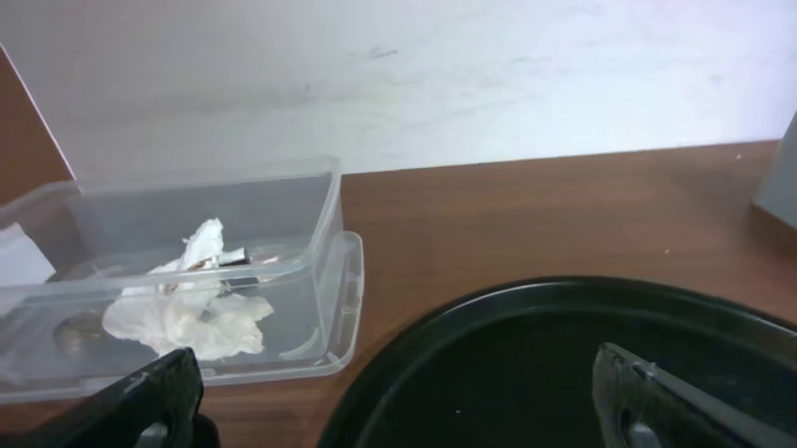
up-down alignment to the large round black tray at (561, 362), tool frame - Down by 14.4 cm.
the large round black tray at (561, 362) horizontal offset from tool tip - Right by 11.6 cm.
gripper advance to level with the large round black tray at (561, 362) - 14.6 cm.
